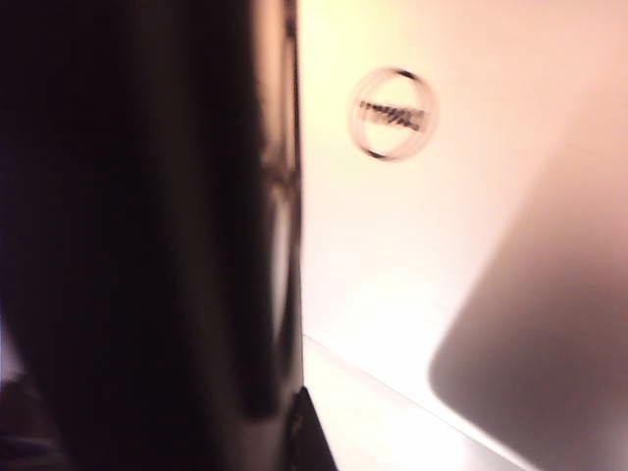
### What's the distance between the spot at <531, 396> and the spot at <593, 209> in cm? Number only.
6.8

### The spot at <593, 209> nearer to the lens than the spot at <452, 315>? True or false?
true

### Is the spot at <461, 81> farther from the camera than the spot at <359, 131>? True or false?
false

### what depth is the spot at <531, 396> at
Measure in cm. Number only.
15.8

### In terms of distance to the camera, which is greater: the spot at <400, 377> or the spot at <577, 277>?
spot at <400, 377>

